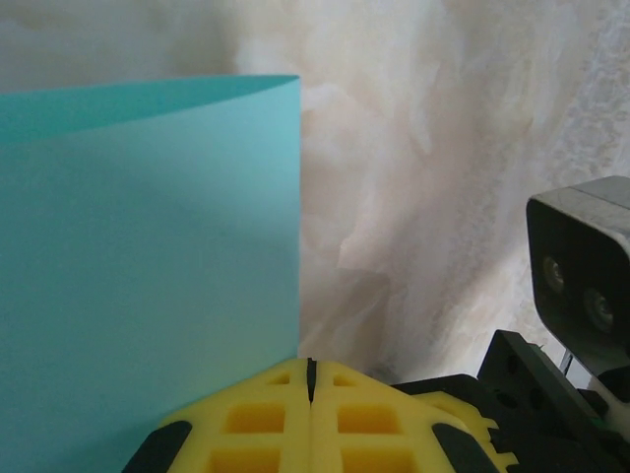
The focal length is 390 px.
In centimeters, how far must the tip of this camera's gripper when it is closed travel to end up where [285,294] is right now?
2.2

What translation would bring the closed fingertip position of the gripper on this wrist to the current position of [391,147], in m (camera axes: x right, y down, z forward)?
(0.022, -0.059, 0.011)

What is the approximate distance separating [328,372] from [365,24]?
76 mm

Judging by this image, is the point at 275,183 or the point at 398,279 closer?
the point at 275,183

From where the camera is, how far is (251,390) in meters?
0.07

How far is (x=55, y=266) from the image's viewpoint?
0.06 m

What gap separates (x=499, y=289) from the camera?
0.22m

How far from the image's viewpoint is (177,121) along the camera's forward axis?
2.32 inches

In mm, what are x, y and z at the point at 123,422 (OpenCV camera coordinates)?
(-34, 33, 70)

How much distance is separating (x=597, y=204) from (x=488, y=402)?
6.3 centimetres

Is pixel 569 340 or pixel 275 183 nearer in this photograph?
pixel 275 183

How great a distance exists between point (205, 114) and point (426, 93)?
7.2 centimetres

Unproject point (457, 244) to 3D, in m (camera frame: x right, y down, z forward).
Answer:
(0.060, 0.002, 0.157)

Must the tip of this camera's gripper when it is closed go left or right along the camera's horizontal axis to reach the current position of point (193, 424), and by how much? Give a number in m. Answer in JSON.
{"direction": "left", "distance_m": 0.020}

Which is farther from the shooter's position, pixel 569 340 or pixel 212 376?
pixel 569 340

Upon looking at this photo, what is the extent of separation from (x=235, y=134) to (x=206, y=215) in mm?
15

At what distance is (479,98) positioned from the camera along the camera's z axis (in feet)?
0.43

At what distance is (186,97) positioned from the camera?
61 millimetres

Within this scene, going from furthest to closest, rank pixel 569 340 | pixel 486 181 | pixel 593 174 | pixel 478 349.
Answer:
pixel 593 174 > pixel 478 349 > pixel 486 181 > pixel 569 340

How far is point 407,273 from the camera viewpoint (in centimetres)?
13.4

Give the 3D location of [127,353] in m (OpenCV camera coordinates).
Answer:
(-0.032, 0.020, 0.068)

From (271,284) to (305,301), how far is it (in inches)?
0.58

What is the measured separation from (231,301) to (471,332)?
16.6 centimetres

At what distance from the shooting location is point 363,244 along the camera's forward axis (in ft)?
0.36

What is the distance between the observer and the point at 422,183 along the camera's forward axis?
0.12 meters

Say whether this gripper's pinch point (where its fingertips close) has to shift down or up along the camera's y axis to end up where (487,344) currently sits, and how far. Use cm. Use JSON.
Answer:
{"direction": "down", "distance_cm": 3.0}

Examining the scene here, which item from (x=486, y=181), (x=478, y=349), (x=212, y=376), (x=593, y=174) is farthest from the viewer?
(x=593, y=174)
